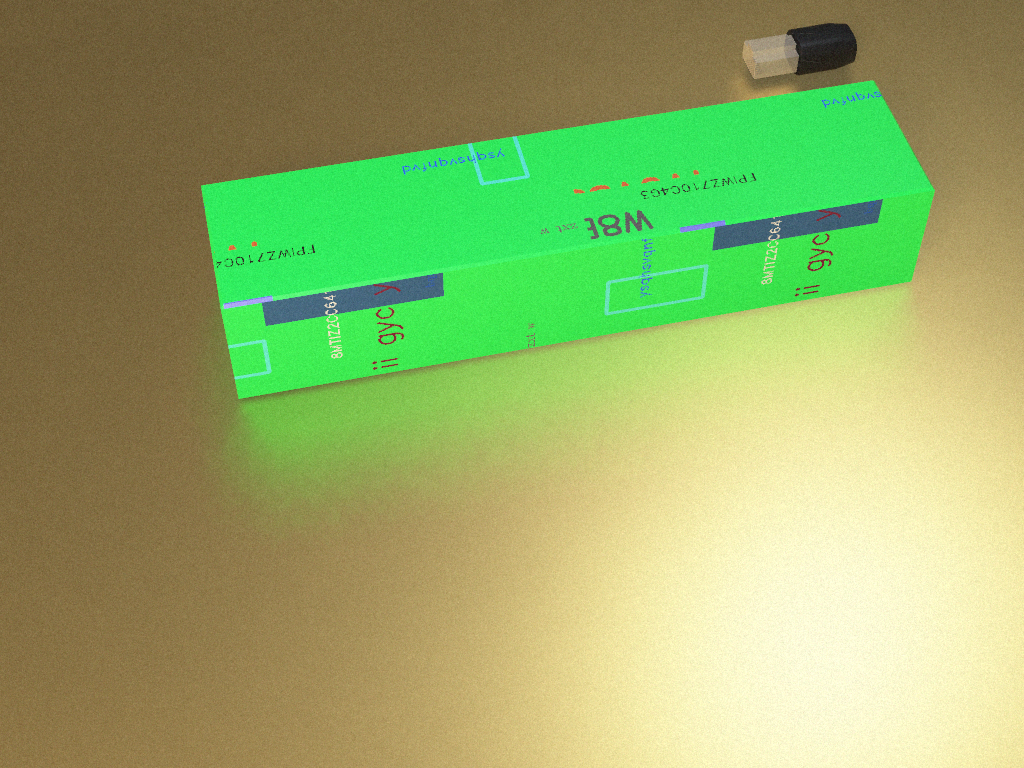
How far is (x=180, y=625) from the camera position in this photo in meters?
0.428

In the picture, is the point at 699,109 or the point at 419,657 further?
the point at 699,109

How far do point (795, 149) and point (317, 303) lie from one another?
14.2 cm

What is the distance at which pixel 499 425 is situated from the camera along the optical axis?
1.535 feet

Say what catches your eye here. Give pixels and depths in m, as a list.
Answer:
- plug [801, 51]: 0.551 m

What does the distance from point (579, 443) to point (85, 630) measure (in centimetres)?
13.8

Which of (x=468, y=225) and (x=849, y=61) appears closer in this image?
(x=468, y=225)

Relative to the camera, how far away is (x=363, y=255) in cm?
45.6

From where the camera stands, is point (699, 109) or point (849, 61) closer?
point (699, 109)

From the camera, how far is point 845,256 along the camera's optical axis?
48.5 centimetres

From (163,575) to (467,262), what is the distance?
11.3 centimetres

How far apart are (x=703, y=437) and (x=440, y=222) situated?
92 millimetres

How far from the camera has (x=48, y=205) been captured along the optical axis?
1.716 ft

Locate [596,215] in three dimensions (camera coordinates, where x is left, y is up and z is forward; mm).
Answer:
(-23, 46, 465)

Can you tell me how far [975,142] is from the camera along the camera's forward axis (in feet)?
1.771

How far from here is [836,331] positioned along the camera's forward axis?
48.9 centimetres

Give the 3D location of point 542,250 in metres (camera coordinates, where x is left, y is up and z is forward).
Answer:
(-0.008, 0.036, 0.457)

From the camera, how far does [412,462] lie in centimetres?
46.0
